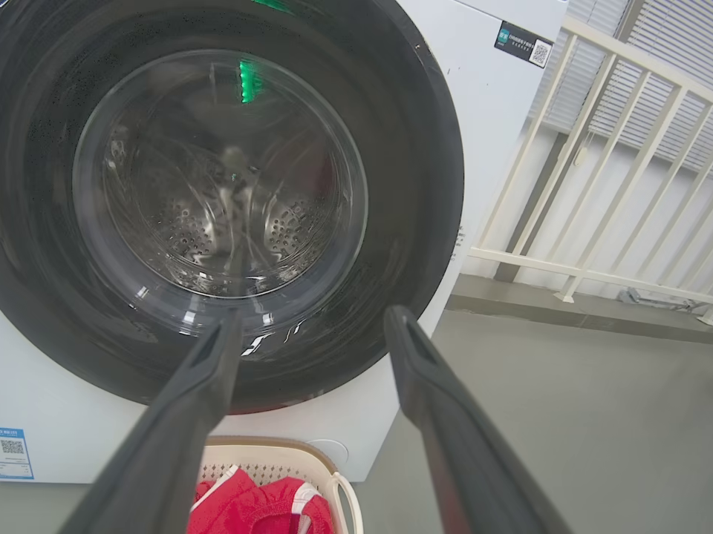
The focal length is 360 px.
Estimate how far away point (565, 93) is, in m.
1.221
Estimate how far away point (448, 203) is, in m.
0.364
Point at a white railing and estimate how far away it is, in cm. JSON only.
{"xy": [703, 286], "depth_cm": 167.3}
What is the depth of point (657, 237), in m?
1.532
